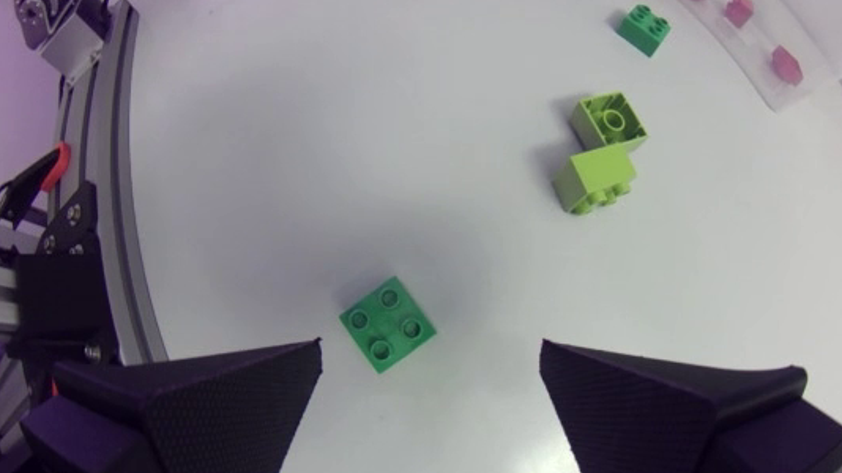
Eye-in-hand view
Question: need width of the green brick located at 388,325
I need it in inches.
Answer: 1.2 in

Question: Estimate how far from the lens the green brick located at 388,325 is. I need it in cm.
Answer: 15.4 cm

